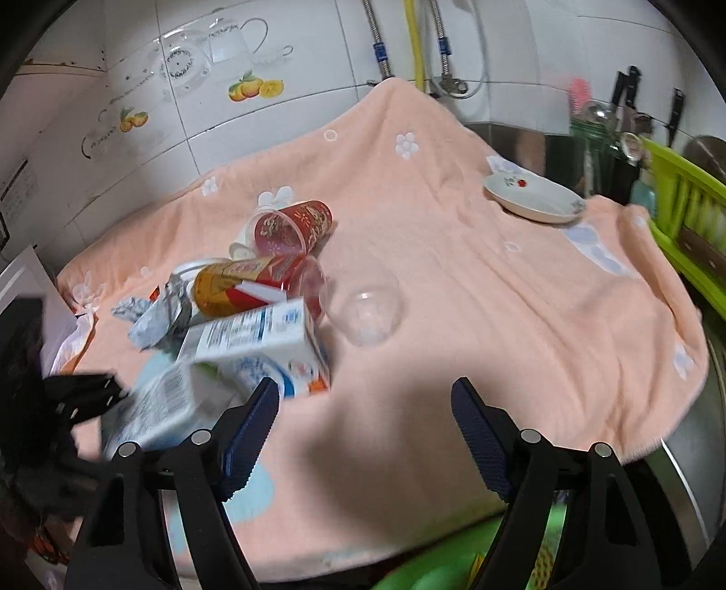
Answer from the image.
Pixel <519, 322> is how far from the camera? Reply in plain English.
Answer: 216 mm, roughly.
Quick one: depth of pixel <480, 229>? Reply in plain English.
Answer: Looks like 328 mm.
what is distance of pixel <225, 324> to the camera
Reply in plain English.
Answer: 192 mm.
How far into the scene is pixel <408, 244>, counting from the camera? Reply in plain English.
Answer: Pixel <408, 244> sits about 344 mm away.
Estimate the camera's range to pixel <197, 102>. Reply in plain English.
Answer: I'd say 327 mm.
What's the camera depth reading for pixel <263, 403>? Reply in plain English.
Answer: It's roughly 96 mm from the lens.
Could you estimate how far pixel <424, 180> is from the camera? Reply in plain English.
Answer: The depth is 404 mm.
